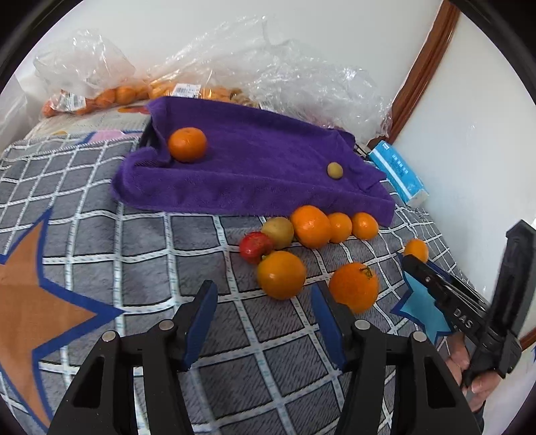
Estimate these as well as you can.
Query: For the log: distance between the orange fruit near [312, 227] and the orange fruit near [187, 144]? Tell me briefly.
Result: About 14.2 cm, straight-line.
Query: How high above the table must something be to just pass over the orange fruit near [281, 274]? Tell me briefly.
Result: It reaches 2.4 cm.
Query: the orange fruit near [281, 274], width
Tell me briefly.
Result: About 3.2 cm, judging by the image.
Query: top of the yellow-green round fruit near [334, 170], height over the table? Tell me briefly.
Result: Its top is 2.8 cm up.
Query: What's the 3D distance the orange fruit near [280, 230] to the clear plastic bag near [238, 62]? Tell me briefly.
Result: roughly 36.5 cm
